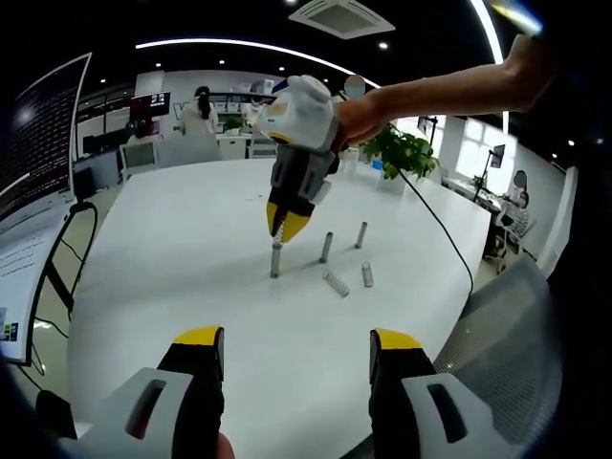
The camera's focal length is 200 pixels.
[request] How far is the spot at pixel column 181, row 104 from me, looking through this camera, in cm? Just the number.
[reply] 370.5
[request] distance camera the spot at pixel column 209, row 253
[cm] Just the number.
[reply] 34.2
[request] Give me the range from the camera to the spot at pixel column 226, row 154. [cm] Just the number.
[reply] 265.3
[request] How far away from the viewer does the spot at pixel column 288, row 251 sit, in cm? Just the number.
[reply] 37.9
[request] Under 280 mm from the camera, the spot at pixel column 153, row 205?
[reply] No.
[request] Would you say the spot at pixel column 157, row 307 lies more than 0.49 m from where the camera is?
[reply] No.
